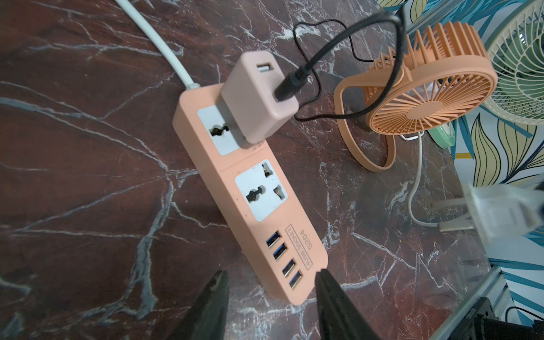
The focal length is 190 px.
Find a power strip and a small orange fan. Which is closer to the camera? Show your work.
Power strip: at (246, 182), depth ≈ 13.4 cm
Small orange fan: at (446, 80), depth ≈ 20.1 cm
Depths: 13.4 < 20.1
Closer: power strip
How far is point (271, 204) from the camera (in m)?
0.140
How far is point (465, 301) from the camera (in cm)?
33.9
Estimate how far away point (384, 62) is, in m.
0.233
